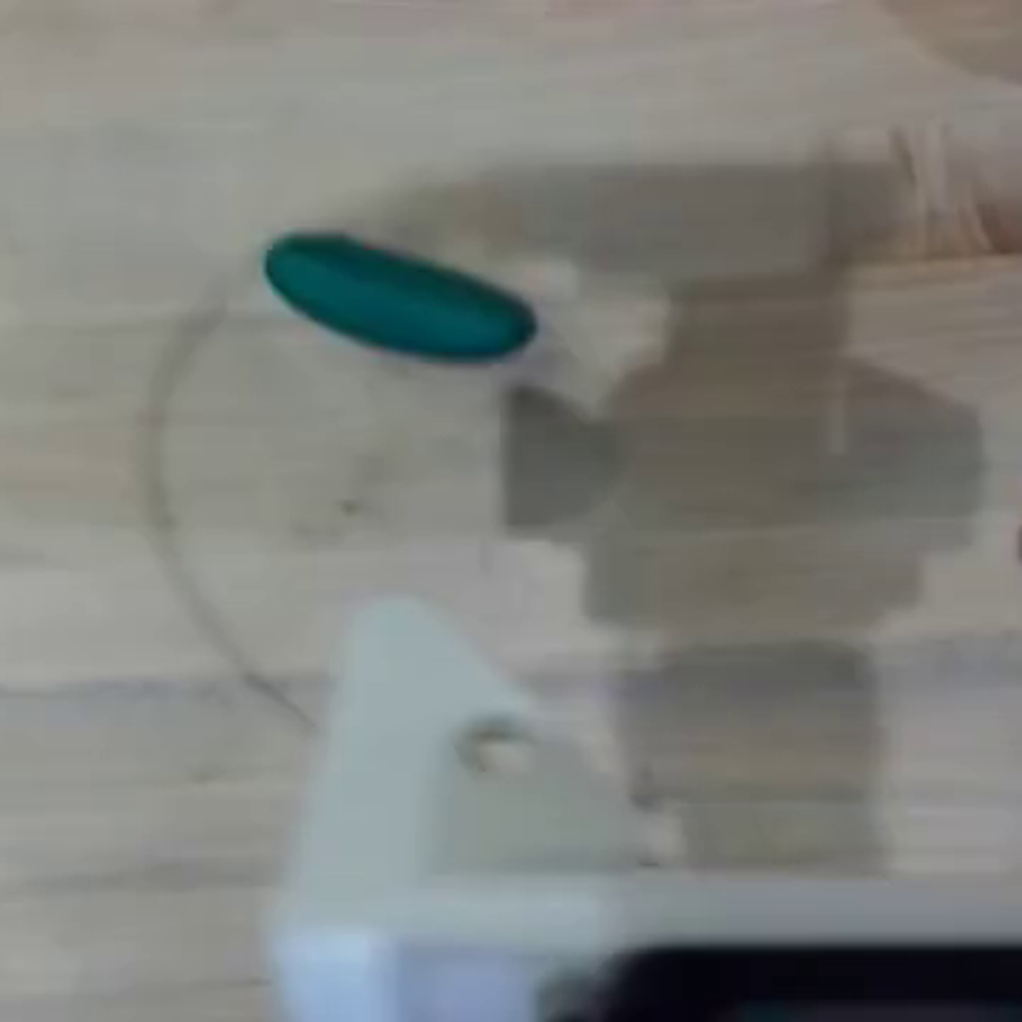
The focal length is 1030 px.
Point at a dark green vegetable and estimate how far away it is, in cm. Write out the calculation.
Location: (373, 293)
Edges: (264, 258), (526, 345)
Size in pixels = √((526 - 264)² + (345 - 258)²) = 276 px
Physical size ≈ 9.4 cm
Depth = focal length · physical size / size in pixels = 1030 · 9.4 / 276 = 35.1 cm
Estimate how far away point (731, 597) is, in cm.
38.3
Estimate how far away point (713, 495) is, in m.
0.38
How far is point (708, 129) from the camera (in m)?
0.37
